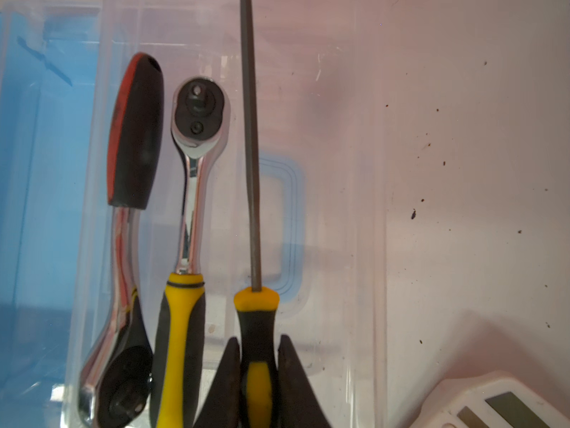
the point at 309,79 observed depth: 24.0 centimeters
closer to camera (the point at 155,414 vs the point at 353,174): The point at 155,414
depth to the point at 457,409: 19.9 centimeters
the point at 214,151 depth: 10.7 centimeters
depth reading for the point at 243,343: 8.2 centimeters
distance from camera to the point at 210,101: 10.5 centimeters
